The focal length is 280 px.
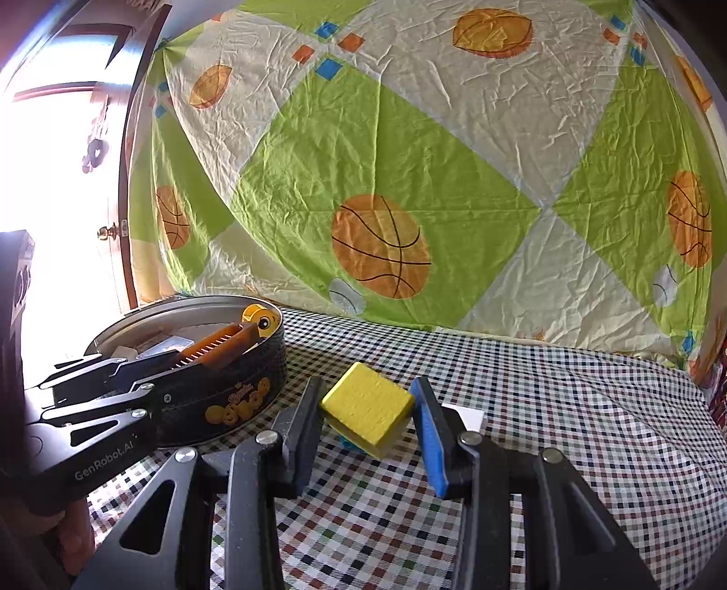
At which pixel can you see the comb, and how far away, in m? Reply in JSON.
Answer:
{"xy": [219, 347], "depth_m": 0.170}

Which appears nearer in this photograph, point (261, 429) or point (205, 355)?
point (205, 355)

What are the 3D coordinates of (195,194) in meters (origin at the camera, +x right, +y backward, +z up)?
(-0.385, -0.498, 0.264)

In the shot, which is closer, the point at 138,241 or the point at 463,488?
the point at 463,488

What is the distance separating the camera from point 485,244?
355mm

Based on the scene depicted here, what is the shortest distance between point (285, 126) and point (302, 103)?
5.0 cm

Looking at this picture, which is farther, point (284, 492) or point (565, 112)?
point (565, 112)

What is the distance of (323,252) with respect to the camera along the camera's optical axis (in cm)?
44.0

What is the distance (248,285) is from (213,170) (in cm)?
25.8

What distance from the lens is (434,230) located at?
1.219 feet

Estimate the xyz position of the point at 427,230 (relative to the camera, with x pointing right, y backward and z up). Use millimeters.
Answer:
(85, -374, 115)

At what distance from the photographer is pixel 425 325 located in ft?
1.453

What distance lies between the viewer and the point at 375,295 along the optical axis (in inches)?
17.65

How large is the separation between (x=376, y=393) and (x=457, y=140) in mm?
360

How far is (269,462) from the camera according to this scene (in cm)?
6.6

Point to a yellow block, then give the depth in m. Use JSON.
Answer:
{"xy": [365, 404], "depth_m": 0.098}

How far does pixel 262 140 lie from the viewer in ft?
1.299

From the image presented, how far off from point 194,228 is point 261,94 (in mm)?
330

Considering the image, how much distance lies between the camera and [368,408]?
0.317 feet
